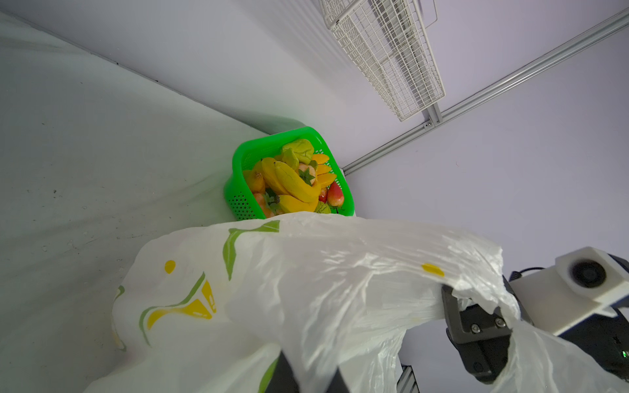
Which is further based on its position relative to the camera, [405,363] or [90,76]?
[405,363]

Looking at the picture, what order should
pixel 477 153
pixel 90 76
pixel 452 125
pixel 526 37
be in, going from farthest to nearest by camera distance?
pixel 452 125
pixel 477 153
pixel 526 37
pixel 90 76

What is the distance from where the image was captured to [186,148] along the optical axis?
406 mm

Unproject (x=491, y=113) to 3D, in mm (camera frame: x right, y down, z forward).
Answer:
(596, -243, 719)

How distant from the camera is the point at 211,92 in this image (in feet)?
1.570

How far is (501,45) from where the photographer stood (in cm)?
56.4

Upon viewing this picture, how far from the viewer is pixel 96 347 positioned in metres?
0.235

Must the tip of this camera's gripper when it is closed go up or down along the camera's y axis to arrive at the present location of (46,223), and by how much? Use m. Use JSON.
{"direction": "up", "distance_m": 0.021}

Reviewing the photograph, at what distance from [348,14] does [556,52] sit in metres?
0.793

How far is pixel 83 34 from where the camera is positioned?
0.334m

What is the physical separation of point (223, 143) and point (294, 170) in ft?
0.535

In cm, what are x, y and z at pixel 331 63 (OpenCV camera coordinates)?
(5.0, -27.3, 49.5)

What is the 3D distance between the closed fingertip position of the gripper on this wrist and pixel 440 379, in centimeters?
92.0

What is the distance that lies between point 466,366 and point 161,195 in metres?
0.429

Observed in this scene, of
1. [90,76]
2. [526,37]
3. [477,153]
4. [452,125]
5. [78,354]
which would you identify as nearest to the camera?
[78,354]

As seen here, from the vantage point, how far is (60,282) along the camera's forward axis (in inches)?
9.18

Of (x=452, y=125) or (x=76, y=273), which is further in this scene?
(x=452, y=125)

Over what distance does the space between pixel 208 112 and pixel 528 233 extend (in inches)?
35.66

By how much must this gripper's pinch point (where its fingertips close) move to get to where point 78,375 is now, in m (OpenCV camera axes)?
(-0.229, 0.119, 0.126)

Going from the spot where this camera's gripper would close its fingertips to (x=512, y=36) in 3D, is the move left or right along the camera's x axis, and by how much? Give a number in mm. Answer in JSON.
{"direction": "right", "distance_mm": 502}

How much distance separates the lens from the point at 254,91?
50.7cm

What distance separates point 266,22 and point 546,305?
1.673 ft

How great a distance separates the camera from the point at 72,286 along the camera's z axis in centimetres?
23.9

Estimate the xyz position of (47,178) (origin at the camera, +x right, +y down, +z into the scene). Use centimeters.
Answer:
(-30.1, -1.6, 25.5)

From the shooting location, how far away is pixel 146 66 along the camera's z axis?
39.9 cm

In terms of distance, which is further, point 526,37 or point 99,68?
point 526,37

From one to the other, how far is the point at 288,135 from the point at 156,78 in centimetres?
27.0
